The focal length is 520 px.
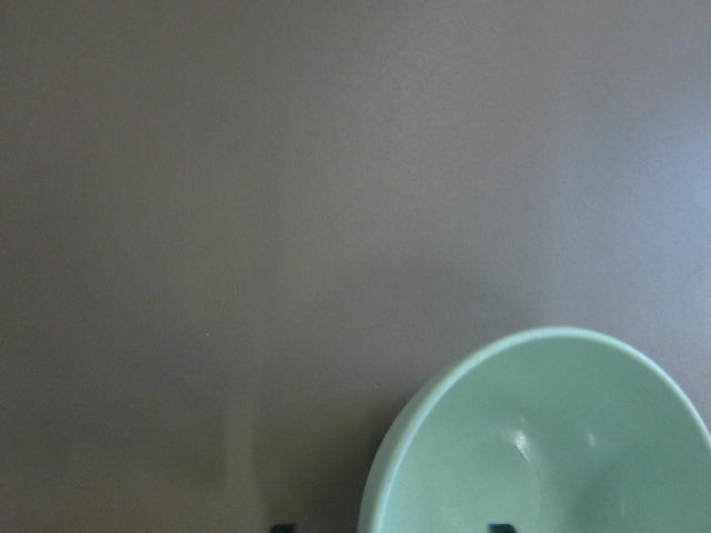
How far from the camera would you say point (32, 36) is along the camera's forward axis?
187 mm

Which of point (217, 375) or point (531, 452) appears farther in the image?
point (531, 452)

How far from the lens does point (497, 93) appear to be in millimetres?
247

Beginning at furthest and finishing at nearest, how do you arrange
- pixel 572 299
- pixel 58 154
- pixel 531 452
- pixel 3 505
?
1. pixel 572 299
2. pixel 531 452
3. pixel 58 154
4. pixel 3 505

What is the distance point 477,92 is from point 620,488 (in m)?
0.179

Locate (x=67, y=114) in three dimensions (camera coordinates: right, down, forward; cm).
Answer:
(-10.4, -5.6, 18.6)

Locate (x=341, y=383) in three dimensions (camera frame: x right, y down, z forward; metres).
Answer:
(-0.006, 0.045, 0.202)

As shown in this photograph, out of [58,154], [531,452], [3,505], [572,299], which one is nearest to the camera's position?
[3,505]

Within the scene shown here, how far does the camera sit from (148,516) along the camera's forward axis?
0.174 meters

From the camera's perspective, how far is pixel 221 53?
20.8 cm

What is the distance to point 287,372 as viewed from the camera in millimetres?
196

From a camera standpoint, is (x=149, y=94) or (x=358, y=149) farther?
(x=358, y=149)

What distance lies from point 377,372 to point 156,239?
99 millimetres

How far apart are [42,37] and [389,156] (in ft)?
0.455

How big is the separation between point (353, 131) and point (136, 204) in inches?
3.65

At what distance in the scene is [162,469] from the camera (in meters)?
0.178

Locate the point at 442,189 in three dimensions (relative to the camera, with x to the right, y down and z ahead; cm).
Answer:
(3.9, -3.6, 23.0)

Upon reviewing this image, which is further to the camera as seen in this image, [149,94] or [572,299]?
[572,299]

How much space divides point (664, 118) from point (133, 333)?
28.5 centimetres

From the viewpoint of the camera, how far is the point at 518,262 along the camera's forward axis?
0.775 ft

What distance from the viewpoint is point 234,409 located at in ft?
0.618

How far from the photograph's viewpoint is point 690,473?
183 millimetres

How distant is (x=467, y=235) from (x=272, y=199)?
87mm
